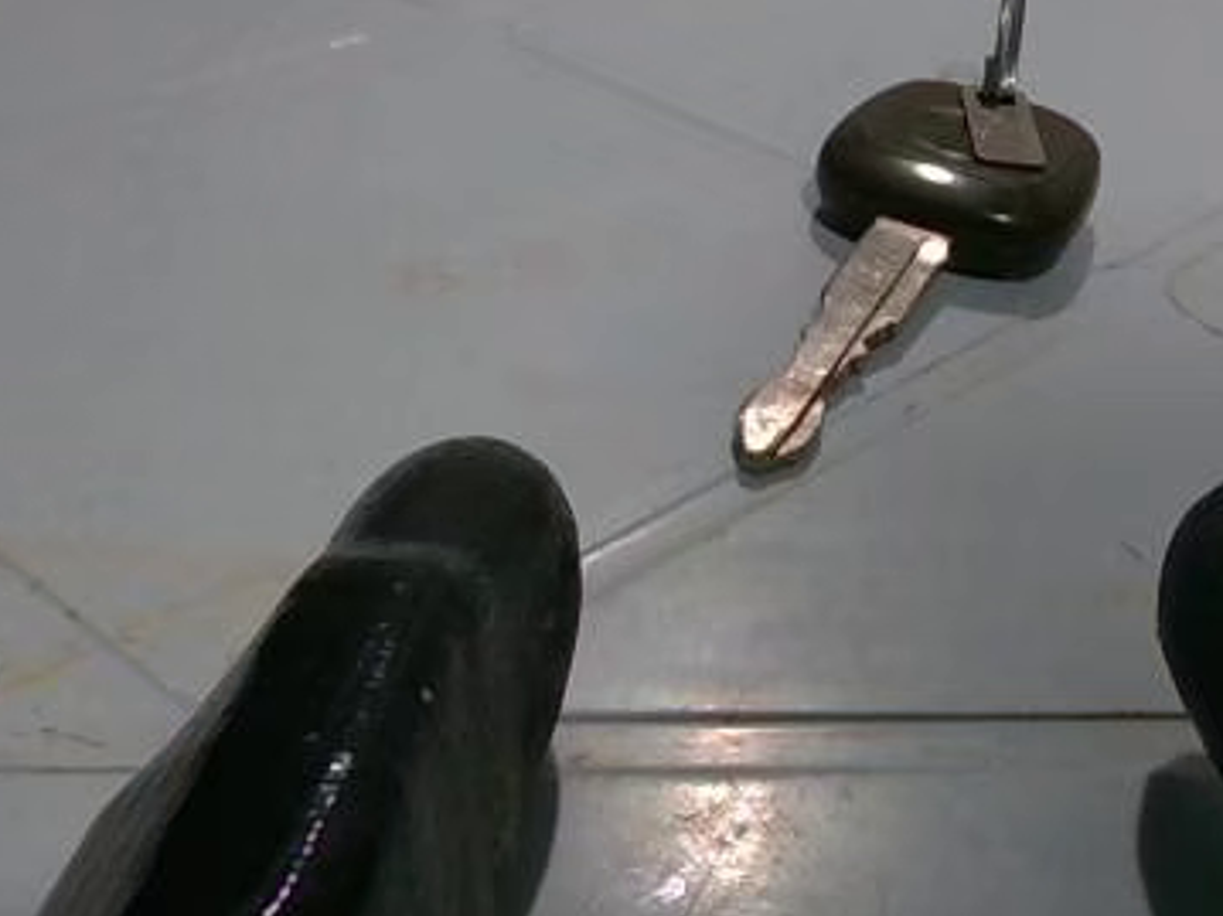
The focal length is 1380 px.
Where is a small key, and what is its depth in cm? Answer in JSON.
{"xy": [914, 185], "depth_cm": 18.4}
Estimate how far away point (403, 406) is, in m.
0.149
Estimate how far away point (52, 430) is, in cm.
14.0
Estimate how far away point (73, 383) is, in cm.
14.7
